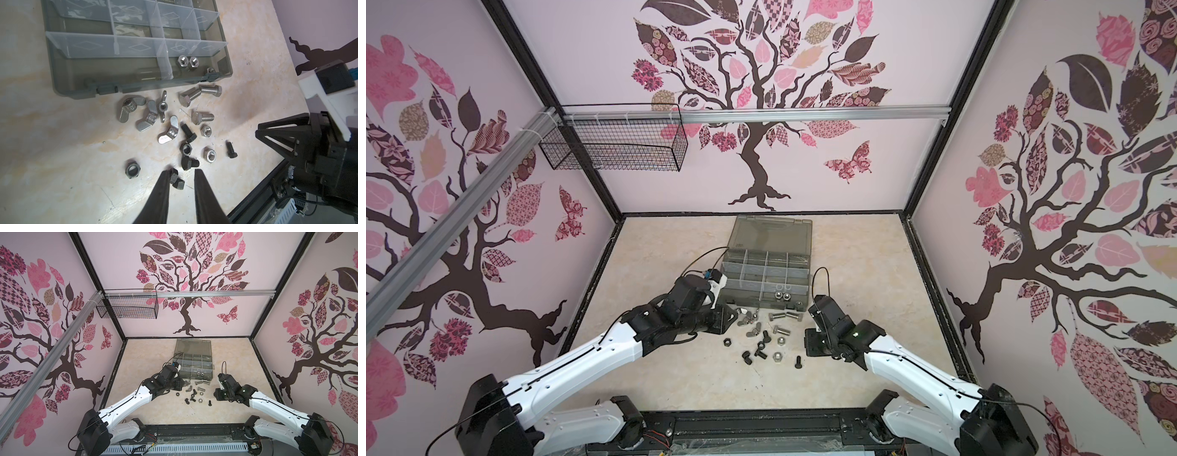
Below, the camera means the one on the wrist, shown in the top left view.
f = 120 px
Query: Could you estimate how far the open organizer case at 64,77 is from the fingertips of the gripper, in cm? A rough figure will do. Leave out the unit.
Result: 20
